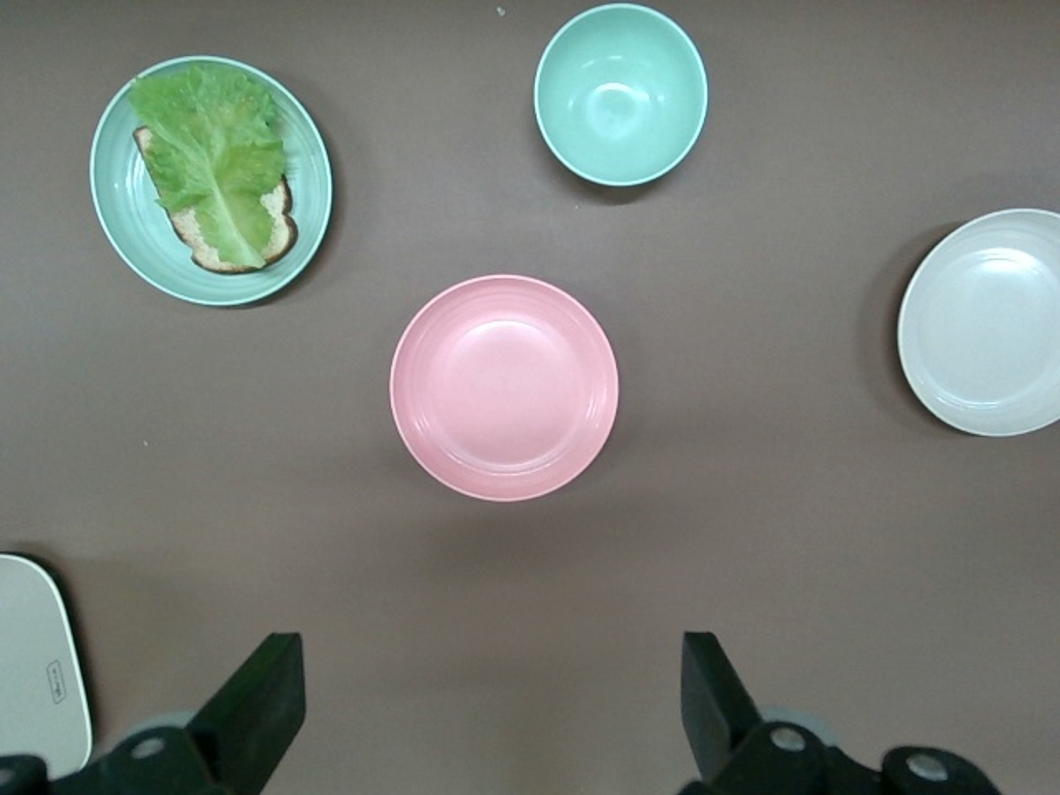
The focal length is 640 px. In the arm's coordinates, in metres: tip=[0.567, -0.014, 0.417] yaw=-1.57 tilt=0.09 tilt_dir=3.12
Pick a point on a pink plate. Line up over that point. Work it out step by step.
Pink plate: pixel (502, 373)
Spot straight below the gripper: (524, 390)
Error right in the picture ≈ -0.019 m
Error up in the picture ≈ 0.016 m
Picture right, in the arm's axes = (cos(yaw), sin(yaw)) = (cos(-1.57), sin(-1.57)) = (0.001, -1.000)
Picture up, in the arm's axes = (-sin(yaw), cos(yaw)) = (1.000, 0.001)
Move = error right × picture right + error up × picture up = -0.019 × (0.001, -1.000) + 0.016 × (1.000, 0.001) = (0.016, 0.019) m
Goal = tip + move = (0.567, -0.014) + (0.016, 0.019) = (0.583, 0.005) m
Distance to move = √(0.016² + 0.019²) = 0.025 m
Lined up before moving (within 0.02 m)? 0.025 ≥ 0.02, so no
